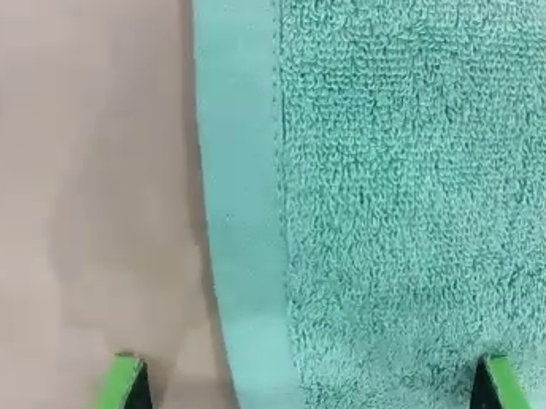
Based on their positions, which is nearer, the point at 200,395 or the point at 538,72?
the point at 538,72

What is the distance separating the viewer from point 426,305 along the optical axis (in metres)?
0.133

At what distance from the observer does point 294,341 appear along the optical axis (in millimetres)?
136

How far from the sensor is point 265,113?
0.383 ft

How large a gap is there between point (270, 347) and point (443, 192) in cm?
5.5

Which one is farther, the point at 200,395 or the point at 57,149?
the point at 200,395

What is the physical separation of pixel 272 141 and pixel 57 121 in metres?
0.046

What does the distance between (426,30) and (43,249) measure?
0.098 meters

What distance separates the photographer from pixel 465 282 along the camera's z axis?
0.131 m

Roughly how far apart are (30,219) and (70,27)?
0.145 ft

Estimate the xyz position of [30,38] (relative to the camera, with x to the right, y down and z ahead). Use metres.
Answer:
(-0.051, -0.035, 0.111)

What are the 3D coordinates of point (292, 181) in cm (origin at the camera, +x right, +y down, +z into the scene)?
(0.4, -0.5, 12.1)

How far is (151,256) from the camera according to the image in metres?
0.128

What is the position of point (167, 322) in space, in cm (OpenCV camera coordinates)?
(-2.5, 2.8, 13.4)

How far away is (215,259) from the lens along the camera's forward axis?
0.127 metres

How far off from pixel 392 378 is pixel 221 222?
0.198 ft

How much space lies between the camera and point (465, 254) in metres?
0.128

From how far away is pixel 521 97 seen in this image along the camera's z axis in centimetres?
11.7

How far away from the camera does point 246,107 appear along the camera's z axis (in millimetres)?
116

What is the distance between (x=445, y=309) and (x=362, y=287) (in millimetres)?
22

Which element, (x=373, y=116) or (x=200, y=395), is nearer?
(x=373, y=116)
